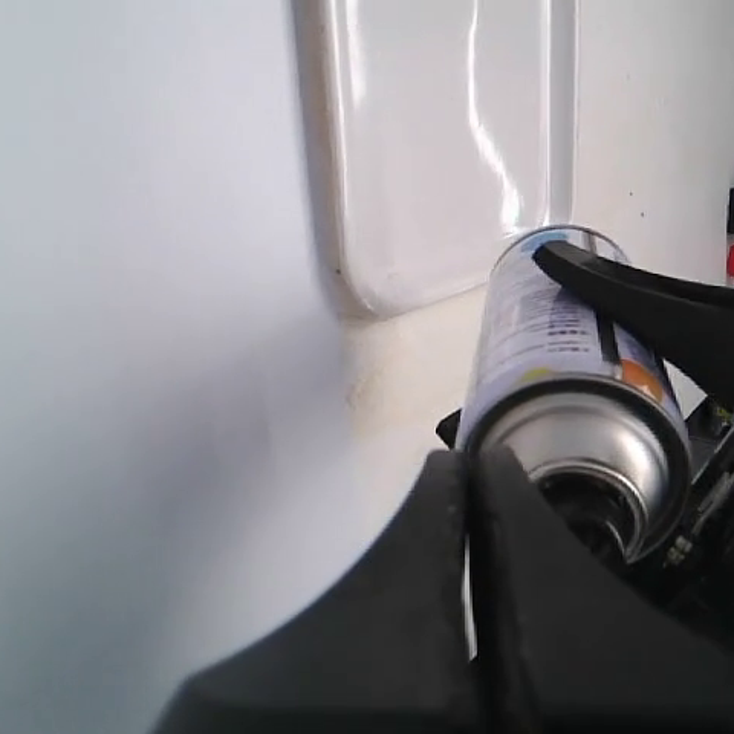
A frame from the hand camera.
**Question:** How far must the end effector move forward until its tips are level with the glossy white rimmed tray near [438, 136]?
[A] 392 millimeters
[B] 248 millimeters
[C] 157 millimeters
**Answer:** B

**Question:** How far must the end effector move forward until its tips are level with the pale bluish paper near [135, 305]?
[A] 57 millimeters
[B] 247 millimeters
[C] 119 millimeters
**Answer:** C

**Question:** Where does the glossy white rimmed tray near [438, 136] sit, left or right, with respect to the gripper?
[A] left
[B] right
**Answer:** A

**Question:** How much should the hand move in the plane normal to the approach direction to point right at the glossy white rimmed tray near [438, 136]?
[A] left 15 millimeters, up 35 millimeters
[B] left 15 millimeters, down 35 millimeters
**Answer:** A

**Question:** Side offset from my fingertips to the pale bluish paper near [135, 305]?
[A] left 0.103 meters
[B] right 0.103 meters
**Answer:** A

